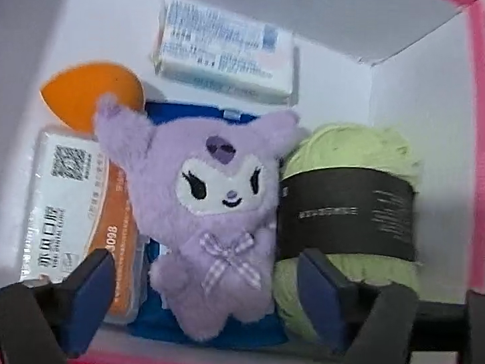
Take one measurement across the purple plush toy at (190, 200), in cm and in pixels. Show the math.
Physical span ≈ 9.5 cm
Edges: (179, 324), (198, 117)
Span in pixels = √((198 - 179)² + (324 - 117)²) = 208 px
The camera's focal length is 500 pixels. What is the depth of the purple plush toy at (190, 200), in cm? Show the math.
Distance from the camera = focal length · physical span / span in pixels = 500 · 9.5 / 208 = 22.8 cm
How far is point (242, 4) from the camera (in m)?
0.298
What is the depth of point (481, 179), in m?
0.213
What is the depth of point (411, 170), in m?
0.244
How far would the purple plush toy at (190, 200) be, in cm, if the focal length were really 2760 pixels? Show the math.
Distance from the camera = focal length · physical span / span in pixels = 2760 · 9.5 / 208 = 126.1 cm
